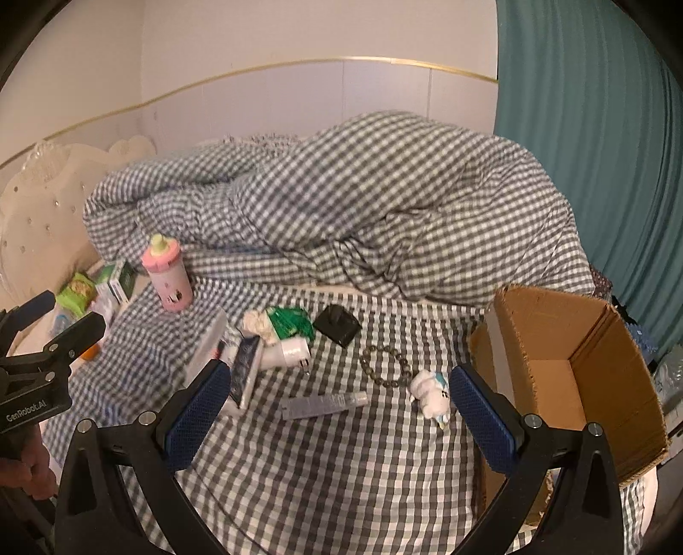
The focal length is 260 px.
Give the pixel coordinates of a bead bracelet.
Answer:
(384, 367)

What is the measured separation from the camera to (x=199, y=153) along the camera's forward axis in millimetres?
506

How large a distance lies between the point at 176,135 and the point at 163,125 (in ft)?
0.477

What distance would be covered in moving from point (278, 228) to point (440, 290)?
1.006 feet

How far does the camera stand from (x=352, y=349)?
1.339 feet

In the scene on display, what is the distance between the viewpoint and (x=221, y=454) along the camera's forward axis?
0.850 feet

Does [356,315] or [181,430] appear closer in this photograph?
[181,430]

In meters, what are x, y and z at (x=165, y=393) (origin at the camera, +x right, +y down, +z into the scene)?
(-0.271, 0.166, 0.317)

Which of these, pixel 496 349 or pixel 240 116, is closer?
pixel 496 349

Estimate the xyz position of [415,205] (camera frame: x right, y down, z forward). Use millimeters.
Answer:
(124, -136, 419)

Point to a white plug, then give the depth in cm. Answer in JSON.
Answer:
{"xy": [288, 354], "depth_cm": 35.8}

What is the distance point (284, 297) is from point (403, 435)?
1.076 ft

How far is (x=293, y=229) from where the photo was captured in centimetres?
46.0

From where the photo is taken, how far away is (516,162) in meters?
0.423

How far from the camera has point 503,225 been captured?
385 mm

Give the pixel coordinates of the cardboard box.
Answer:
(598,342)

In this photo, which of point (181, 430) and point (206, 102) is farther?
point (206, 102)

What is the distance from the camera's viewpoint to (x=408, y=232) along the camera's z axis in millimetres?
426

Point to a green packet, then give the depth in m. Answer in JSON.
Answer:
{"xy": [290, 325], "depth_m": 0.400}

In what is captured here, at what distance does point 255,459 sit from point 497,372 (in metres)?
0.304

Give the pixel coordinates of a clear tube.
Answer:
[325,404]

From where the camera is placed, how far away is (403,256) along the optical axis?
1.438ft

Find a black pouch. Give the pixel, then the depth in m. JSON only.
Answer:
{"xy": [337, 327], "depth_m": 0.407}
